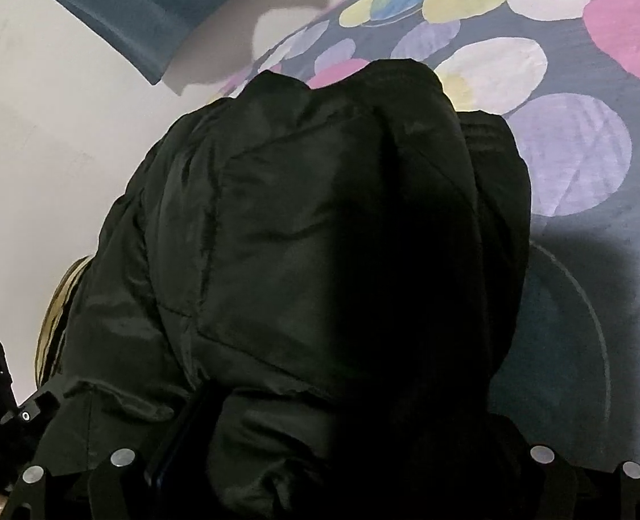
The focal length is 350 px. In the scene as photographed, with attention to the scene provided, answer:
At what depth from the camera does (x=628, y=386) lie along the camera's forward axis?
0.069 m

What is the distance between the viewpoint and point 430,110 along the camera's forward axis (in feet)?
0.335

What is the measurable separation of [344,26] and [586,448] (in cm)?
46.9

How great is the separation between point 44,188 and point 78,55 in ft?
1.591

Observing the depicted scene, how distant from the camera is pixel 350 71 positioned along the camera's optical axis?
0.315 metres

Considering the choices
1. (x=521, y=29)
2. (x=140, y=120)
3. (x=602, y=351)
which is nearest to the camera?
(x=602, y=351)

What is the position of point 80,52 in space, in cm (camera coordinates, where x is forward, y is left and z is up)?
(66.4, 65.4, 59.0)

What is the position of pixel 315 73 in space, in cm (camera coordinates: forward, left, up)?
(36.4, 0.7, 21.6)

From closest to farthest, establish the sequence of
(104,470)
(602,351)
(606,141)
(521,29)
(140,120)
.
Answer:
(104,470)
(602,351)
(606,141)
(521,29)
(140,120)

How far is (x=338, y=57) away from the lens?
1.141 ft

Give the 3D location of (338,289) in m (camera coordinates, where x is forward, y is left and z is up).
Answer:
(0.084, -0.004, -0.007)

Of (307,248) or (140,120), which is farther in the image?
(140,120)

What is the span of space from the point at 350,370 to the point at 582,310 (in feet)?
0.267

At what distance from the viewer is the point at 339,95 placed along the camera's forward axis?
10.5 cm

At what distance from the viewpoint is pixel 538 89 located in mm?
147

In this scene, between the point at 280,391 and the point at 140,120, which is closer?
the point at 280,391

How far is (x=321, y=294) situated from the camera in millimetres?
84

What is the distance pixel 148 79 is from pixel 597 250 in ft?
3.023

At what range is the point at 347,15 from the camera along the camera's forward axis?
0.386m

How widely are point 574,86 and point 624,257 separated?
0.105 metres

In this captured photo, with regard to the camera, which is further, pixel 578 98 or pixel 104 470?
pixel 578 98

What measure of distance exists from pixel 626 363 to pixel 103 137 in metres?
1.277

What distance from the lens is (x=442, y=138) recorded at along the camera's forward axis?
9.8 cm
